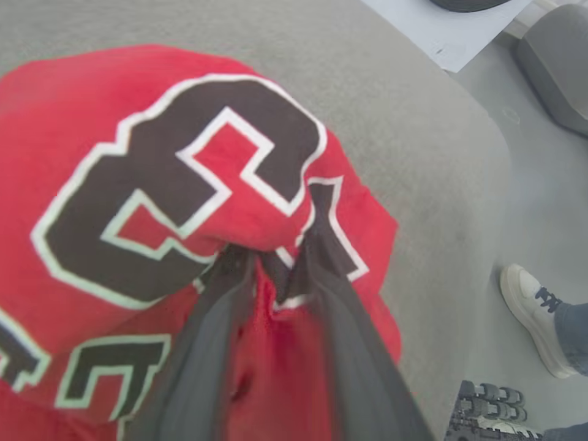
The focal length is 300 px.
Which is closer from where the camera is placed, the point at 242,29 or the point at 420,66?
the point at 242,29

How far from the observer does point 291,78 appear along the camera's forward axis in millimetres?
268

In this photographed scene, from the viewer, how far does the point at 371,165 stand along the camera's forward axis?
0.848ft

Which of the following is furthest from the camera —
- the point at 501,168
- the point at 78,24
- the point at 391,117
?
the point at 501,168

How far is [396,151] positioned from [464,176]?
0.092 meters

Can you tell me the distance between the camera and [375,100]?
0.306 meters

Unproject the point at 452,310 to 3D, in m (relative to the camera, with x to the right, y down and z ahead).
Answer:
(0.127, 0.072, 0.242)

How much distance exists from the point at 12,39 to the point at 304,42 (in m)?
0.244

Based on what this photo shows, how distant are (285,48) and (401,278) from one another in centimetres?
23.9

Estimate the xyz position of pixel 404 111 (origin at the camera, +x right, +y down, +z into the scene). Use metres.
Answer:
(0.120, -0.119, 0.322)

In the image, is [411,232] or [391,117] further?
[391,117]

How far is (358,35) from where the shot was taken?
36.6 centimetres

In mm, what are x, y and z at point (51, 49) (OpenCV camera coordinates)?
(-167, -118, 193)

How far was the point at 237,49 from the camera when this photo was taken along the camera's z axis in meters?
0.260

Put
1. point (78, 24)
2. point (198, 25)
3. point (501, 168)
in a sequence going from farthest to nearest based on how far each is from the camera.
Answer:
1. point (501, 168)
2. point (198, 25)
3. point (78, 24)

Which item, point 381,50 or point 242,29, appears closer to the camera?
point 242,29

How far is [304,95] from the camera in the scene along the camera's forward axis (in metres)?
0.263

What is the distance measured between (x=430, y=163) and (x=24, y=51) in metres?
0.341

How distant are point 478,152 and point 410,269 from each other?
212 millimetres

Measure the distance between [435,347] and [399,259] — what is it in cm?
6.8

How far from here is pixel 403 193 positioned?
262 mm

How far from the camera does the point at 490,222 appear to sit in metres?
0.307

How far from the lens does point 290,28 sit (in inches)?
12.20
